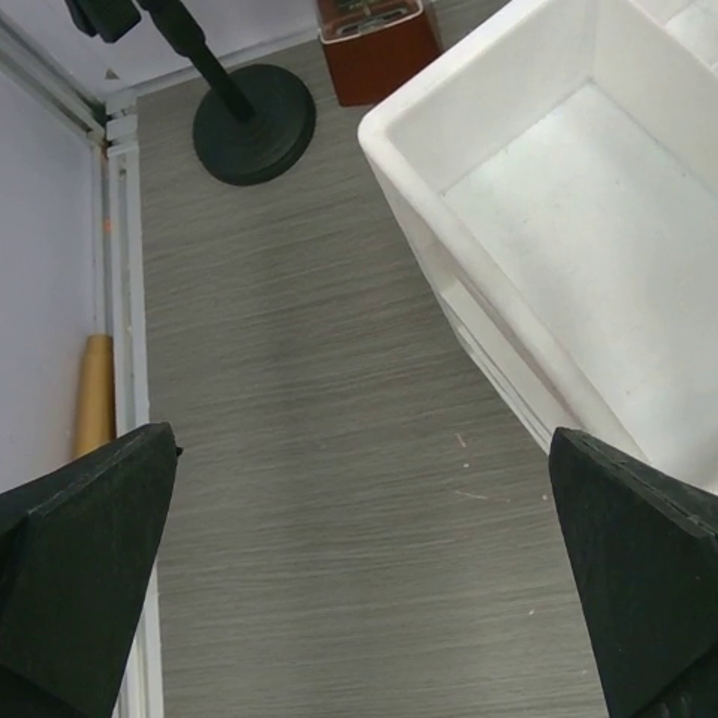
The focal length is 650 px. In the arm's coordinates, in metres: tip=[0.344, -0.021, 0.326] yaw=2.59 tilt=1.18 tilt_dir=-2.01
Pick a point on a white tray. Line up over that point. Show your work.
White tray: at (676, 302)
Spot straight below the gripper: (483, 518)
Gap right in the picture ≈ 0.094 m
Gap up in the picture ≈ 0.065 m
Picture right, in the arm's axes = (cos(yaw), sin(yaw)) = (cos(2.59), sin(2.59)) = (-0.852, 0.524)
Picture up, in the arm's axes = (-sin(yaw), cos(yaw)) = (-0.524, -0.852)
Move = gap right × picture right + gap up × picture up = 0.094 × (-0.852, 0.524) + 0.065 × (-0.524, -0.852) = (-0.114, -0.006) m
Target = tip + move = (0.344, -0.021) + (-0.114, -0.006) = (0.230, -0.027) m
Length of the move = √((-0.114)² + (-0.006)²) = 0.114 m
Lined up to begin with (within 0.02 m)? 0.114 ≥ 0.02, so no
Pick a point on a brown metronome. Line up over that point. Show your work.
Brown metronome: at (377, 33)
Spot straight below the gripper: (483, 518)
Gap right in the picture ≈ -0.051 m
Gap up in the picture ≈ 0.343 m
Picture right, in the arm's axes = (cos(yaw), sin(yaw)) = (cos(2.59), sin(2.59)) = (-0.852, 0.524)
Picture up, in the arm's axes = (-sin(yaw), cos(yaw)) = (-0.524, -0.852)
Move = gap right × picture right + gap up × picture up = -0.051 × (-0.852, 0.524) + 0.343 × (-0.524, -0.852) = (-0.136, -0.319) m
Target = tip + move = (0.344, -0.021) + (-0.136, -0.319) = (0.208, -0.340) m
Length of the move = √((-0.136)² + (-0.319)²) = 0.347 m
Lined up to begin with (within 0.02 m)? 0.347 ≥ 0.02, so no
